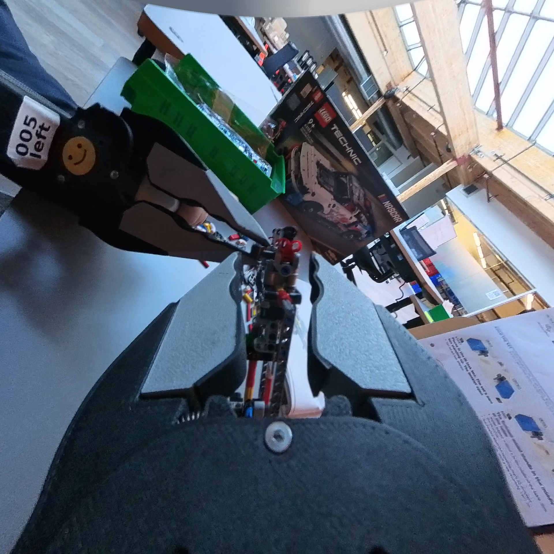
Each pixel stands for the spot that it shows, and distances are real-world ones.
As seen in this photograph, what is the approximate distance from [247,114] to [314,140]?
18.2 cm

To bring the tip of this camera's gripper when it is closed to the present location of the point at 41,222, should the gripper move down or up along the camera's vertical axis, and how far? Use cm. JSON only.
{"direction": "up", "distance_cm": 3.8}

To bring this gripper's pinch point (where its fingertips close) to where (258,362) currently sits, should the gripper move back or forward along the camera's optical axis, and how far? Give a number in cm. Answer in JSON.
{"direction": "forward", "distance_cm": 9.4}

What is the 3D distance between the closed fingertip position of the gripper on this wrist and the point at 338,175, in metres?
0.582

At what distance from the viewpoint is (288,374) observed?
1.095ft

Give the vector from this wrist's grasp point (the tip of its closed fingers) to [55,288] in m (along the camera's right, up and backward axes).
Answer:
(-0.194, -0.024, -0.052)

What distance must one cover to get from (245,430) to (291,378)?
304 millimetres

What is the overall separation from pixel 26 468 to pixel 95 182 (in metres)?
0.190

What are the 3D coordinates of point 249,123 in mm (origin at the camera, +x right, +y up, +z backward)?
(-65, 361, -549)

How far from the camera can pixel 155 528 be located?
3.8 centimetres

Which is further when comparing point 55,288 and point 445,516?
point 55,288

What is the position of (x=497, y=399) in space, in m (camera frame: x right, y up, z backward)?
(0.387, -0.215, -0.407)

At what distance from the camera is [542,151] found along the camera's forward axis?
16.369 ft

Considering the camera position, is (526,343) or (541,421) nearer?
(541,421)

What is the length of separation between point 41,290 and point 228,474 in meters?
0.244

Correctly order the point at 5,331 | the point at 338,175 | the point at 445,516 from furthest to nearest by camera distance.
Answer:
the point at 338,175 > the point at 5,331 > the point at 445,516

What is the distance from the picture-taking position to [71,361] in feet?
0.617

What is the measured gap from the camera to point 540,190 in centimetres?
478.8

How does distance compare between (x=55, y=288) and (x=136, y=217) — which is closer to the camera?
(x=136, y=217)

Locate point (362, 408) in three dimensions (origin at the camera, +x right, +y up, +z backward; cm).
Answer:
(2.3, -3.6, -6.4)

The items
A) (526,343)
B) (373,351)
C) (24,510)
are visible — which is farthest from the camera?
(526,343)

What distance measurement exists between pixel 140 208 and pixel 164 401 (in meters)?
0.145

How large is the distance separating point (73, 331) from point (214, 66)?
0.799m

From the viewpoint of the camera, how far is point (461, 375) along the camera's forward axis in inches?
17.13

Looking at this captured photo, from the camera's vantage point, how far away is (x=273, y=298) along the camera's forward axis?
0.459 ft

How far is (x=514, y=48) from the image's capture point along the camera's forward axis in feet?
14.983

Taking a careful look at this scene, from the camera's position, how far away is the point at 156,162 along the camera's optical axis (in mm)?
158
